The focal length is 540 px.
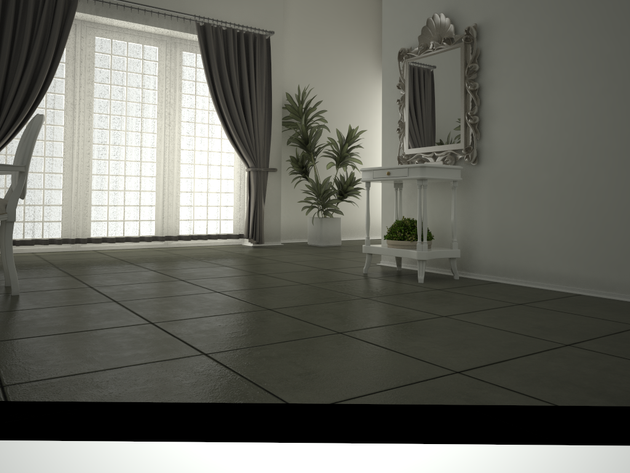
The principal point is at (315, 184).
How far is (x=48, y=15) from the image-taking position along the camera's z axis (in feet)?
17.5

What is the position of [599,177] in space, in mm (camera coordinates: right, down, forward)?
(1673, -47, 3193)

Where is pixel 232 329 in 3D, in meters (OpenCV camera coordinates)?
(-0.34, 0.60, 2.27)

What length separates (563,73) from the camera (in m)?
3.40

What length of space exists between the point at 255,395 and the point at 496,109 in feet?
9.65

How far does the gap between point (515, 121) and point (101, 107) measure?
13.6 ft

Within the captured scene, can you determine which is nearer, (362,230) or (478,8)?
(478,8)

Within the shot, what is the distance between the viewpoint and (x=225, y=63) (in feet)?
20.7

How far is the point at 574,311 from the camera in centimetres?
272

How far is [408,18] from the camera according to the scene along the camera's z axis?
4566 millimetres

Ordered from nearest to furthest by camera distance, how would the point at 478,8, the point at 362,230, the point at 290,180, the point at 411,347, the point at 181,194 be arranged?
1. the point at 411,347
2. the point at 478,8
3. the point at 181,194
4. the point at 290,180
5. the point at 362,230

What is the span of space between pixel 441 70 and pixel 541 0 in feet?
2.82

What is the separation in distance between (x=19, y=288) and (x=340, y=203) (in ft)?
16.7

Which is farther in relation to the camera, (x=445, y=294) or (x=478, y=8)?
(x=478, y=8)

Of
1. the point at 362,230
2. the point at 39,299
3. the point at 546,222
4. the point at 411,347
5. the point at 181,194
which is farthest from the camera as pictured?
the point at 362,230

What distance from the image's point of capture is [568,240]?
334 centimetres

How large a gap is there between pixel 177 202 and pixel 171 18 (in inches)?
82.0

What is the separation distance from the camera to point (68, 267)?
436 cm

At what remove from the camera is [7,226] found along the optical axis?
3.06 metres

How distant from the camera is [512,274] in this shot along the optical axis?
366 cm

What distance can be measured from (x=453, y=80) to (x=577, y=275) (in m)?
1.63

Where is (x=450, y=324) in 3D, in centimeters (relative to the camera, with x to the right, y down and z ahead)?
(60, 61, 240)
